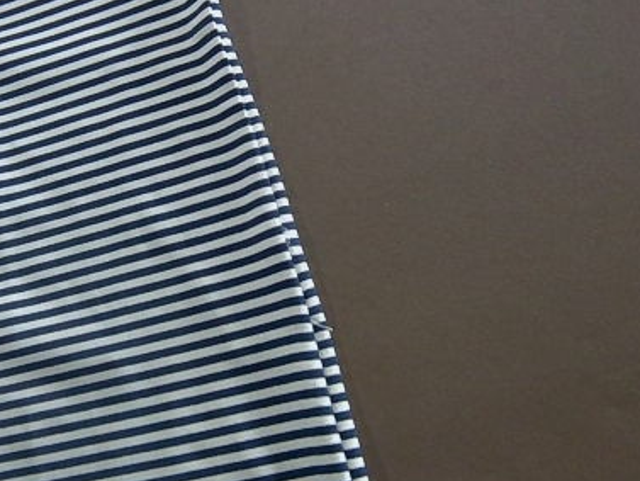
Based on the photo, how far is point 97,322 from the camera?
0.961ft

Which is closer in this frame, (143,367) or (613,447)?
(613,447)

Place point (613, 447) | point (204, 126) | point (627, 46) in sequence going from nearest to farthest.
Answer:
point (613, 447)
point (627, 46)
point (204, 126)

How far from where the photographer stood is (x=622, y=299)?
266 mm

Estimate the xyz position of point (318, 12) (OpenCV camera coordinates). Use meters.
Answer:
(-0.001, -0.088, 0.303)

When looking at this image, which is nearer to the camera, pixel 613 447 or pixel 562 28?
pixel 613 447

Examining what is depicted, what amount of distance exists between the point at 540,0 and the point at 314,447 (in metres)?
0.177

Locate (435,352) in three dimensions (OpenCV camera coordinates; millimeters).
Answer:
(39, 38, 272)

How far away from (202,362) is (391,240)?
0.081m

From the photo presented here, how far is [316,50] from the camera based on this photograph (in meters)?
0.300

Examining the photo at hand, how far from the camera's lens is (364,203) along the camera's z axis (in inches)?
11.27

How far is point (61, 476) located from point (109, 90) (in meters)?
0.151

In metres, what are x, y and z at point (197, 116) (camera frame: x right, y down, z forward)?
(-0.048, -0.048, 0.302)

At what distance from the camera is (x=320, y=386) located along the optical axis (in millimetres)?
271

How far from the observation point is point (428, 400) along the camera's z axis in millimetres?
270

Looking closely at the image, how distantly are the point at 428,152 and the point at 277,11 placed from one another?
83 millimetres

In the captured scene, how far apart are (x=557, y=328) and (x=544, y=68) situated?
9.1cm

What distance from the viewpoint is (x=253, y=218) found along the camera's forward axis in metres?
0.289

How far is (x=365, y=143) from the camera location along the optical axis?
0.951ft

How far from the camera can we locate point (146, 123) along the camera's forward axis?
0.305 metres

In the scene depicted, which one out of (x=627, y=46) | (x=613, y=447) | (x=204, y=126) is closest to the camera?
(x=613, y=447)

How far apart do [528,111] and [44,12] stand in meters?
0.201
